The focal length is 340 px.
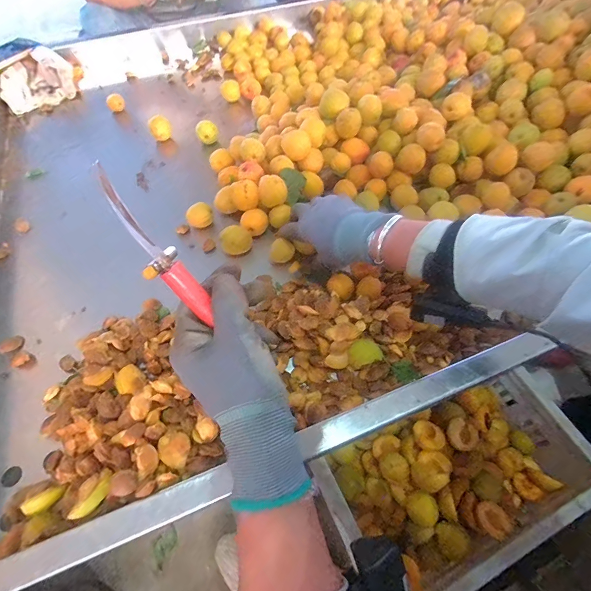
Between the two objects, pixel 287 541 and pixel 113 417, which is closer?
pixel 287 541

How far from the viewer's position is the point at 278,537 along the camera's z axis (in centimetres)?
20.2

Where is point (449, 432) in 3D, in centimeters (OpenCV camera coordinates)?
(23.5, 20.8, 51.4)

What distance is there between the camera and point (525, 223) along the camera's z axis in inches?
10.72

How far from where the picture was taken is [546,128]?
553 mm

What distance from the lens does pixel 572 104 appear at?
0.52 metres

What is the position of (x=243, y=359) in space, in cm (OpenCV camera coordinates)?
(-3.4, 4.1, 21.8)

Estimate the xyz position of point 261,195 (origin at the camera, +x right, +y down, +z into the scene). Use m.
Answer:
(-0.050, -0.147, 0.494)

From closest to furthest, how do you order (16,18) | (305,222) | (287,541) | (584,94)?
(287,541) → (305,222) → (584,94) → (16,18)

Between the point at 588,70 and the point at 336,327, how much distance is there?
0.62 m

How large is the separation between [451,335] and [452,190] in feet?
0.90

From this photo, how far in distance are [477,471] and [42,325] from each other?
640 mm

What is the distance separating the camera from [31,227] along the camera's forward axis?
550 mm

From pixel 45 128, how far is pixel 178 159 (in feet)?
1.01

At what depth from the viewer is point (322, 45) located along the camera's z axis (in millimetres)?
780

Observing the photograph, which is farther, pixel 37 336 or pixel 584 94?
pixel 584 94

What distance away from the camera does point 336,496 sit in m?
0.45

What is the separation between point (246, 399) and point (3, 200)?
0.62m

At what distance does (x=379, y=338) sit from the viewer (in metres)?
0.40

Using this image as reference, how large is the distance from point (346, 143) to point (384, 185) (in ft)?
0.32

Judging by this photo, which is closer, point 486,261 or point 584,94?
point 486,261

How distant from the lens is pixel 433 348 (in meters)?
0.40

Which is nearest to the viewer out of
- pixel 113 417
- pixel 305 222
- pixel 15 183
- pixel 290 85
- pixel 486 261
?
pixel 486 261
